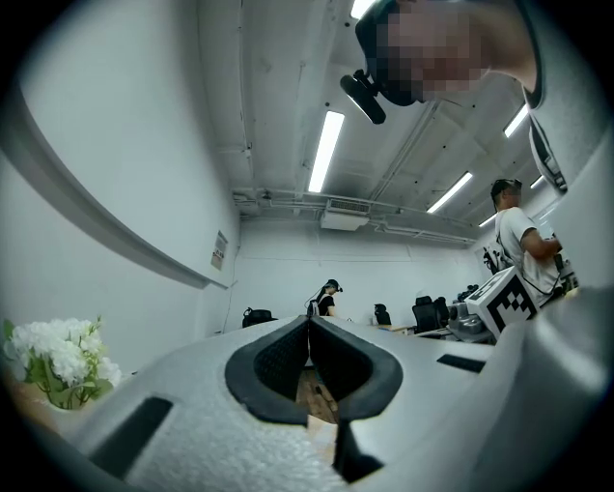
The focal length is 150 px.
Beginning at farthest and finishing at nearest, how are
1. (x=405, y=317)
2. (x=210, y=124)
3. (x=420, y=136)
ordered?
(x=405, y=317)
(x=420, y=136)
(x=210, y=124)

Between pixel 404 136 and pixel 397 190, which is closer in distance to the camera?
pixel 404 136

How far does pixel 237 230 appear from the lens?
277.1 cm

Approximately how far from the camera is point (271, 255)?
112.58 inches

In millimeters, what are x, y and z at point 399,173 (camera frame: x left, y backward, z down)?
(-1935, -2554, -1516)

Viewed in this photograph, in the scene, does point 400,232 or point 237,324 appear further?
point 400,232

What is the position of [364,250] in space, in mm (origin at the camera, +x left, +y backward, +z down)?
(-1332, -3235, 114)

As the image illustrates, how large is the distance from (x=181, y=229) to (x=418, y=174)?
4.15 meters

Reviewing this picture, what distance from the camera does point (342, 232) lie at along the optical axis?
3.32 m

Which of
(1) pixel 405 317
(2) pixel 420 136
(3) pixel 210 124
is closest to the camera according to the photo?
(3) pixel 210 124

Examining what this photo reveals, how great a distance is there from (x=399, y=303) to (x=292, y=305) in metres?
2.41

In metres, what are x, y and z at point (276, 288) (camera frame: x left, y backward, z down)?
(0.570, -2.637, 0.799)

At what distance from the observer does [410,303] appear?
290.9cm

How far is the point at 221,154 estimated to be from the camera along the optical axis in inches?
66.27

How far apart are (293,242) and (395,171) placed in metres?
2.45

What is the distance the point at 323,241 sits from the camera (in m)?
3.16

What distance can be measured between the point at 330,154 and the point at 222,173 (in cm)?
157.6

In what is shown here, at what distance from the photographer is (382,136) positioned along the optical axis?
69.65 inches

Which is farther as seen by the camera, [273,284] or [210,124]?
[273,284]

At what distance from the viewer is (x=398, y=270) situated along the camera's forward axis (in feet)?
10.47

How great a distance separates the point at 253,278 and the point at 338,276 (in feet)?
5.53

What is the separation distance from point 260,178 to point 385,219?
116.56 inches

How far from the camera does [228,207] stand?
224.3cm
